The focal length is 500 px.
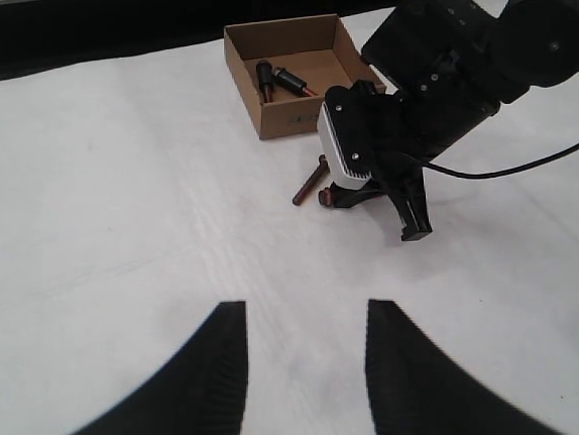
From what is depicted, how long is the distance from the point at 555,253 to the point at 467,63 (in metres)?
0.268

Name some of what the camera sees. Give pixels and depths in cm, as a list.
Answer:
- cardboard box (281, 119): 52.2 cm

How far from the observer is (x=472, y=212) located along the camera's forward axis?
507mm

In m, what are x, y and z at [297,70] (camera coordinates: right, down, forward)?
(0.009, -0.182, 0.613)

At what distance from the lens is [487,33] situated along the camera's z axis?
0.297m

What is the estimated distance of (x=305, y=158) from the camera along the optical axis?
530 millimetres

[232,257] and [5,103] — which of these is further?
[5,103]

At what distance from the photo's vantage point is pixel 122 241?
0.453 m

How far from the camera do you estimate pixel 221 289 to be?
43.5cm

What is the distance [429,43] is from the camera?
31.1cm

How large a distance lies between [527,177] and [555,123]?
0.354 feet

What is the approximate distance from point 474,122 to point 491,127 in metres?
0.277

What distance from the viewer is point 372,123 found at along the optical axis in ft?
1.138

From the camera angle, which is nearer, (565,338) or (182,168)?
(565,338)

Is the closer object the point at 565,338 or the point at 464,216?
the point at 565,338

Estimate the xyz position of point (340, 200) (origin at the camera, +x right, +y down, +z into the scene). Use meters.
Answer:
(0.049, -0.016, 0.474)

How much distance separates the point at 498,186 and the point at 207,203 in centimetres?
30.8

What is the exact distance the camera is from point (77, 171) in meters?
0.493
